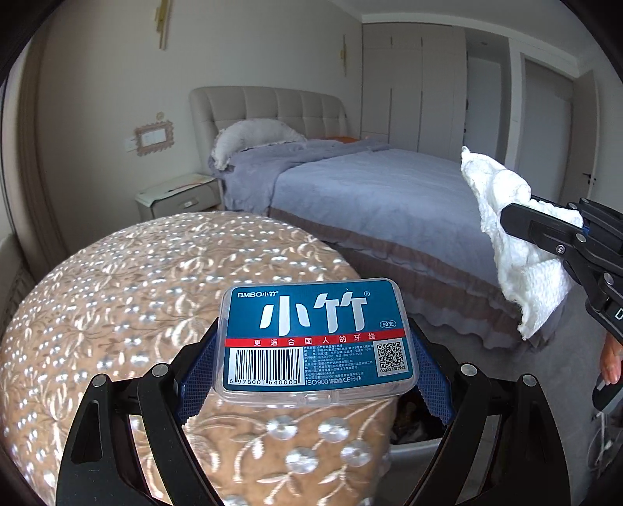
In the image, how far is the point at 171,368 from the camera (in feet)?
0.223

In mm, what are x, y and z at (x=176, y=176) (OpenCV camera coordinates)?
(-931, -578, 1376)

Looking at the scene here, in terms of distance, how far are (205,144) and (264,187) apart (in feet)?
2.087

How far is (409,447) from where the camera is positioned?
0.316m

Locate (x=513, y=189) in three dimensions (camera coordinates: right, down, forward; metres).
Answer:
(0.105, -0.037, 0.089)

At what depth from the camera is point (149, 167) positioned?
118.6cm

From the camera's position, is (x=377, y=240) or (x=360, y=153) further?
(x=360, y=153)

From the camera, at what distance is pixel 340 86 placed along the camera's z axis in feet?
7.829

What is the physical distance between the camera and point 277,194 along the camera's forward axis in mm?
1119

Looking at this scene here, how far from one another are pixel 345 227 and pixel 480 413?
942mm

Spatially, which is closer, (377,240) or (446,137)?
(377,240)

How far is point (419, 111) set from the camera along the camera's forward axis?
2504mm

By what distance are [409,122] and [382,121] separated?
1.316 ft

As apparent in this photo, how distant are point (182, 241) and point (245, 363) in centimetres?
43.8

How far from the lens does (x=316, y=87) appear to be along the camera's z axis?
6.815 feet

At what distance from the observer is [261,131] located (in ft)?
4.795

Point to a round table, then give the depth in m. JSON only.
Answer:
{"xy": [136, 292], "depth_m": 0.301}

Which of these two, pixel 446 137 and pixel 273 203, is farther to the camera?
pixel 446 137

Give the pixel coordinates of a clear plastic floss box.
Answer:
(315, 338)
